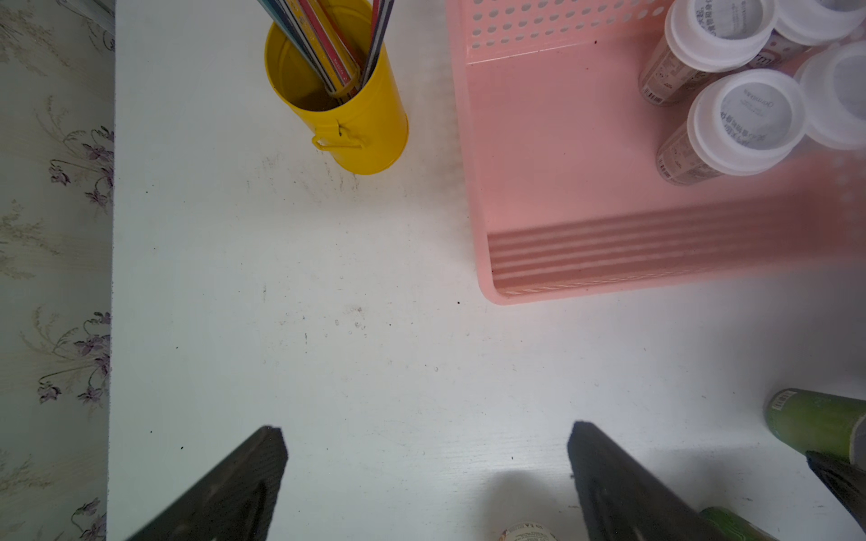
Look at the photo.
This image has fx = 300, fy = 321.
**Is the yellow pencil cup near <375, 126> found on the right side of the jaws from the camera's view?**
no

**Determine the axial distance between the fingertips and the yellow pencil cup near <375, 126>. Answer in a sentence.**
The fingertips would come level with the yellow pencil cup near <375, 126> after a forward move of 21.6 cm.

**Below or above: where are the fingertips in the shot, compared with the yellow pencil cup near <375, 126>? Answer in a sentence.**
The fingertips appear below the yellow pencil cup near <375, 126> in the shot.

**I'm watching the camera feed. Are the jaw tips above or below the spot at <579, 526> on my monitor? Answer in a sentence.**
In the picture, the jaw tips are above the spot at <579, 526>.

